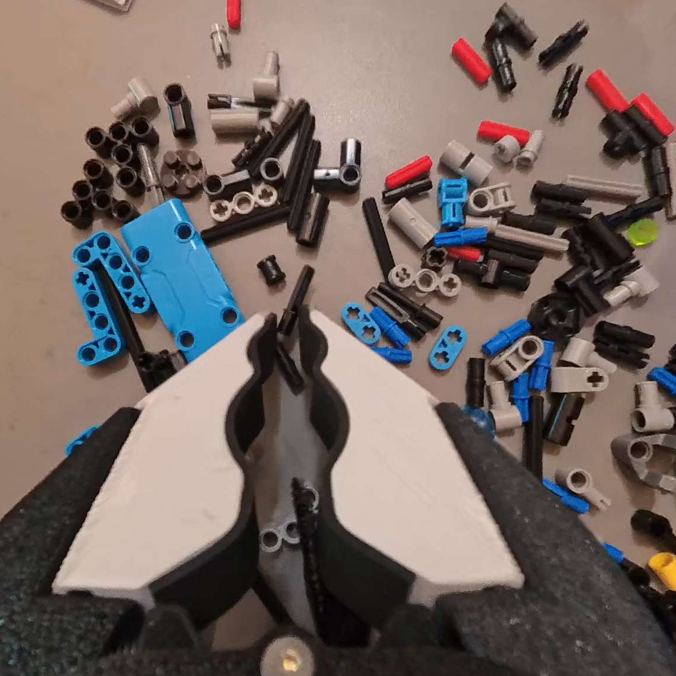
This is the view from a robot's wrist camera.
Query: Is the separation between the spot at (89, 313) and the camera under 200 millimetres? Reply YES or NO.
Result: YES
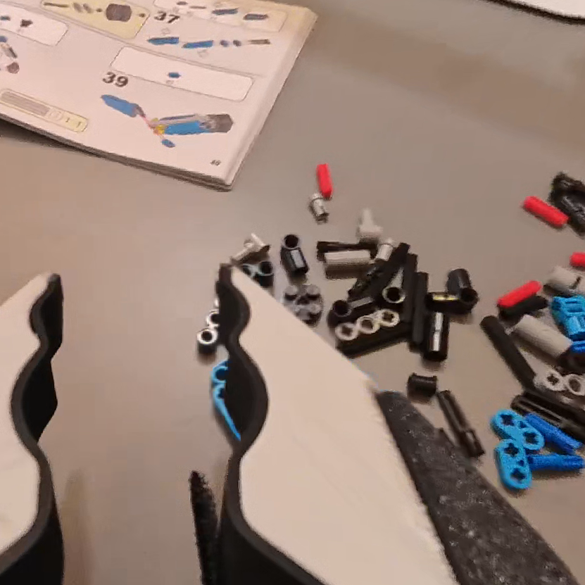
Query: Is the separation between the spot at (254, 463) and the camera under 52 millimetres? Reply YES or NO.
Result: NO
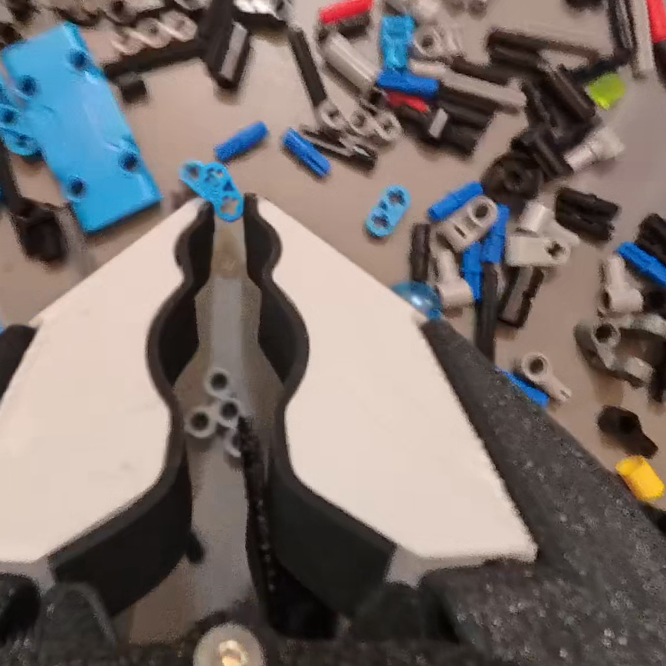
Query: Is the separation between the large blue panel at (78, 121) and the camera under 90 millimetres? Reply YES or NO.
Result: NO
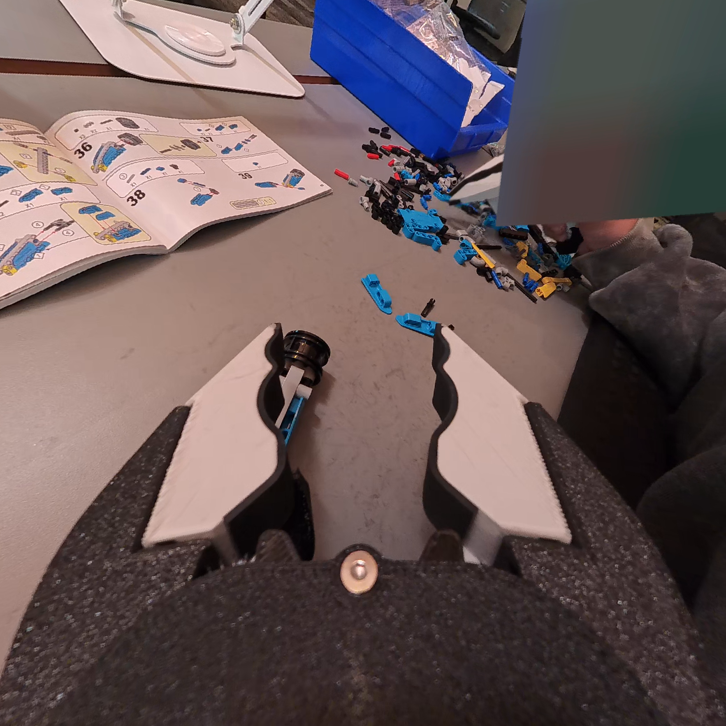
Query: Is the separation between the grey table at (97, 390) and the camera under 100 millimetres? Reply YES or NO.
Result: NO
